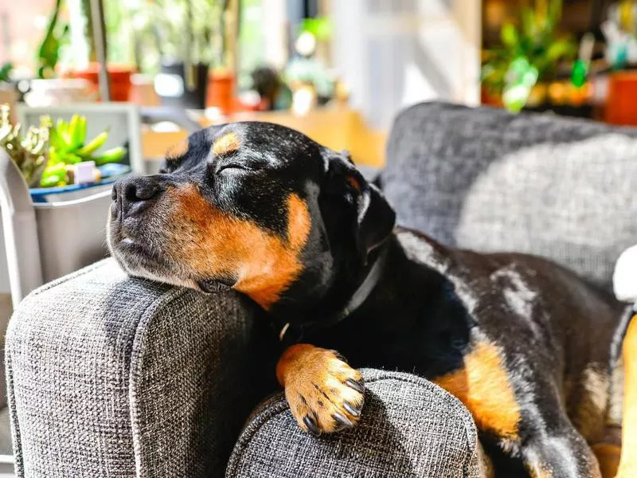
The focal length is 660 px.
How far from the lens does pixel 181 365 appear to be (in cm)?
110

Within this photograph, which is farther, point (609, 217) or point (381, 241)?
point (609, 217)

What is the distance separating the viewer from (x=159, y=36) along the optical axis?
3.41m

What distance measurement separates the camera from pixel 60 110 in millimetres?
1839

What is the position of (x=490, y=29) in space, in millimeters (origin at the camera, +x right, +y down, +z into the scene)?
(1720, -2096, 6629)

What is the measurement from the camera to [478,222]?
1941 mm

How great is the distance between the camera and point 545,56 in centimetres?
610

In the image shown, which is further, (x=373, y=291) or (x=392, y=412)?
(x=373, y=291)

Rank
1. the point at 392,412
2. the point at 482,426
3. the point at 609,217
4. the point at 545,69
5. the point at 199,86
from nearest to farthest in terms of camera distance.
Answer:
the point at 392,412 < the point at 482,426 < the point at 609,217 < the point at 199,86 < the point at 545,69

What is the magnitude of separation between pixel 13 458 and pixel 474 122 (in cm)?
152

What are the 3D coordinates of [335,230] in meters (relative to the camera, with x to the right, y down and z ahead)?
(0.04, -0.02, 1.39)

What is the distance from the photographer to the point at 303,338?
1.39 metres

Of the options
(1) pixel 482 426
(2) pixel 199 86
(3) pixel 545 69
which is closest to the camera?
(1) pixel 482 426

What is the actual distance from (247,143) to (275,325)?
41 cm

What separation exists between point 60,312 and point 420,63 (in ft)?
14.3

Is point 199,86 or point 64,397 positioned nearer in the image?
point 64,397

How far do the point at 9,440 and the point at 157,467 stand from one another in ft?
1.26

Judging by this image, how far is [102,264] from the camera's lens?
4.26ft

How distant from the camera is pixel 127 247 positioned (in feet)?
3.82

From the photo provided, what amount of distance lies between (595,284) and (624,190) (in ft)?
0.87

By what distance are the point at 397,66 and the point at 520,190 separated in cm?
331

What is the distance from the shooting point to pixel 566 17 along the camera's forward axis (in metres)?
6.85

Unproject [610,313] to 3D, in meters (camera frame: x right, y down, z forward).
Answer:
(0.77, 0.20, 1.75)
